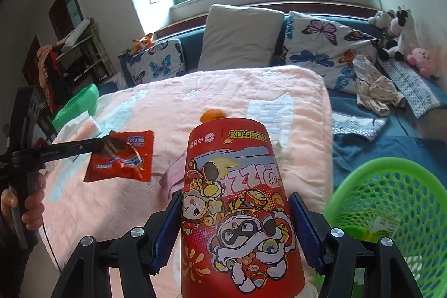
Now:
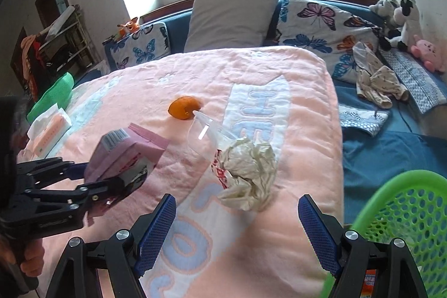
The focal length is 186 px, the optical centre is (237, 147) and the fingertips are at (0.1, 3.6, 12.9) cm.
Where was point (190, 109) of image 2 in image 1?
[218, 119]
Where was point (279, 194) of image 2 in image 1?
[285, 175]
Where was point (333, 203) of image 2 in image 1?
[323, 180]
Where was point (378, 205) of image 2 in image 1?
[356, 180]
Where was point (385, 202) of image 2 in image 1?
[363, 179]
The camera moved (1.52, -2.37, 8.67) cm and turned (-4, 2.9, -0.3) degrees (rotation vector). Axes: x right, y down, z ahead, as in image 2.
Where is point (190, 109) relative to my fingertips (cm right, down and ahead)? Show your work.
Match in image 1: (218, 119)
Lens distortion: too large to triangulate
Estimated depth ≈ 26.0 cm
Right of the camera ≈ -6.8 cm
Down from the camera ≈ -5.5 cm
From the fingertips = (right, down, depth) - fingertips = (-6.8, -5.5, 26.0) - (0.1, 3.6, 12.9) = (-6.9, -9.1, 13.1) cm
Would the fingertips close on that exact spot? no
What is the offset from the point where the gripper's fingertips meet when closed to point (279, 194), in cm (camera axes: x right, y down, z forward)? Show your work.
Match in image 1: (285, 175)
Lens distortion: small
Corrected for the turn = (285, 175) rotated by (4, -2.9, 0.3) degrees = (275, 162)
Disparity in y = 162 - 194 = -32 px
Pixels from centre = 162 - 147 = 15 px
Depth = (focal length · move down - pixels from centre · move ahead) / disparity = (186 · (-2.37) - 15 · 8.67) / (-32) = (-440.82 - 130.05) / (-32) = -570.87 / (-32) = 17.8 cm
Right of the camera ≈ 4.3 cm
Down from the camera ≈ 4.8 cm
From the fingertips = (right, down, depth) - fingertips = (4.3, 4.8, 17.8) - (0.1, 3.6, 12.9) = (4.2, 1.2, 4.9) cm
Would the fingertips close on that exact spot? no
